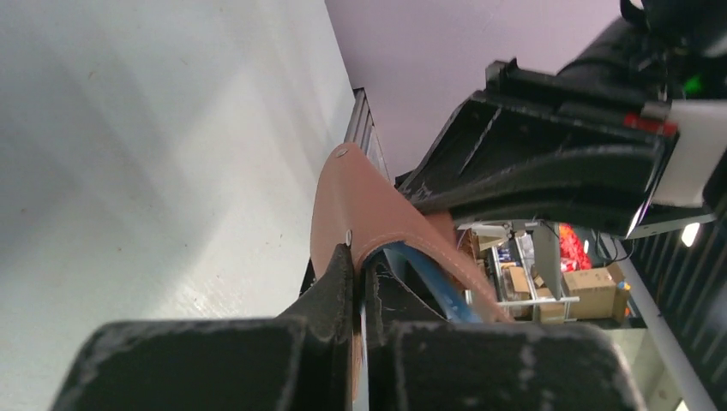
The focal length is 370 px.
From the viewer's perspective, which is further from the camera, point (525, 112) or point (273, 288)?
point (273, 288)

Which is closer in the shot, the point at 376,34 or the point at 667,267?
the point at 376,34

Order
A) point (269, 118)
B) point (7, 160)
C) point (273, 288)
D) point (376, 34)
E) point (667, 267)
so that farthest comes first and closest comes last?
point (667, 267)
point (376, 34)
point (269, 118)
point (273, 288)
point (7, 160)

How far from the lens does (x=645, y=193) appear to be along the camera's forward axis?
17.4cm

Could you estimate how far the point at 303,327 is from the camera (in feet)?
0.116

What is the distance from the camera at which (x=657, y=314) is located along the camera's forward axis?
3.673 metres

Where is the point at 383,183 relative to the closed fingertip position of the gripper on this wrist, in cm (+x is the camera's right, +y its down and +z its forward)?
(0.9, -2.8, 0.7)

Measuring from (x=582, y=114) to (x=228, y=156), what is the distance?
0.220 m

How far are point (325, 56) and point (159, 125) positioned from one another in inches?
14.01

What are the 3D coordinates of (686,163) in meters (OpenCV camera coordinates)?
(0.155, -0.021, 0.176)

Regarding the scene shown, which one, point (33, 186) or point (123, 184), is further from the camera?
point (123, 184)

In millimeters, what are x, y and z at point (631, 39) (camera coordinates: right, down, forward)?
(151, -95, 207)

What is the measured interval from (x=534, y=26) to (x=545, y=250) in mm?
653

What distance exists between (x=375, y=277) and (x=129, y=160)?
14.9 cm

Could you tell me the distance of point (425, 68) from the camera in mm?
668

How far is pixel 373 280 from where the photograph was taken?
4.02 inches

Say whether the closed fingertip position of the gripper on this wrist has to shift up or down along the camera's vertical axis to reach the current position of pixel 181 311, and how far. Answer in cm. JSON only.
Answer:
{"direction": "down", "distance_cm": 3.9}

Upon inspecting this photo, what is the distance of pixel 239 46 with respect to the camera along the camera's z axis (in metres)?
0.295

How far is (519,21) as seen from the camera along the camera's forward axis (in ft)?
1.966

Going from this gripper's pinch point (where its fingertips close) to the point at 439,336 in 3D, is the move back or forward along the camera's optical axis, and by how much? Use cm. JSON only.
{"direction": "back", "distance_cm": 11.7}

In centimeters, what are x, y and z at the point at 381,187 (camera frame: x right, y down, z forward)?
(0.6, -0.8, 15.4)

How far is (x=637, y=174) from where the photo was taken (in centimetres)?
16.1

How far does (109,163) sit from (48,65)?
44 millimetres

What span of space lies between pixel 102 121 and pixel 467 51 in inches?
23.75

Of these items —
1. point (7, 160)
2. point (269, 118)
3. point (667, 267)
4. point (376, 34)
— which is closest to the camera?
point (7, 160)

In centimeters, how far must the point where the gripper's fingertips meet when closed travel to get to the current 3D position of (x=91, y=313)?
11.6

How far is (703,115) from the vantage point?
16.8cm
